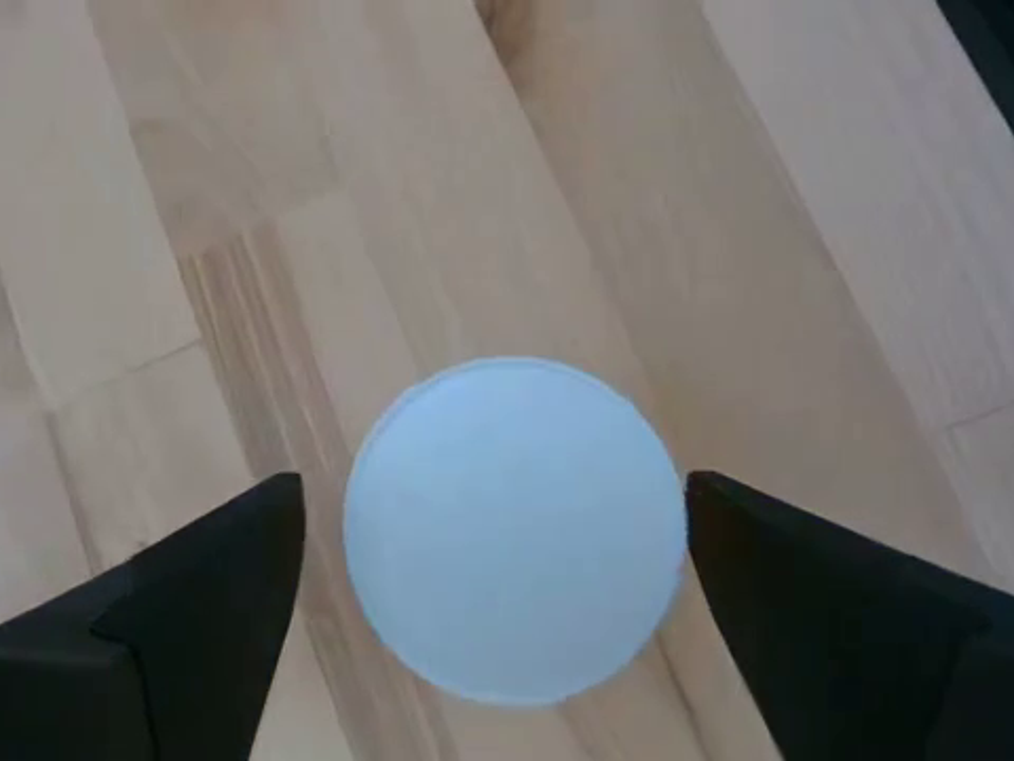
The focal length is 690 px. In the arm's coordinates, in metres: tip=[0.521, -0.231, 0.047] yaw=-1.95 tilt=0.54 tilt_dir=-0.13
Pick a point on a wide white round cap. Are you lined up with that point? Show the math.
Wide white round cap: at (514, 525)
Spot straight below the gripper: (499, 506)
Error right in the picture ≈ 0.003 m
Error up in the picture ≈ -0.003 m
Picture right, in the arm's axes = (cos(yaw), sin(yaw)) = (cos(-1.95), sin(-1.95)) = (-0.370, -0.929)
Picture up, in the arm's axes = (-sin(yaw), cos(yaw)) = (0.929, -0.370)
Move = error right × picture right + error up × picture up = 0.003 × (-0.370, -0.929) + (-0.003) × (0.929, -0.370) = (-0.004, -0.002) m
Goal = tip + move = (0.521, -0.231) + (-0.004, -0.002) = (0.517, -0.233) m
Distance to move = √((-0.004)² + (-0.002)²) = 0.004 m
Lined up (within 0.02 m)? 0.004 < 0.02, so yes
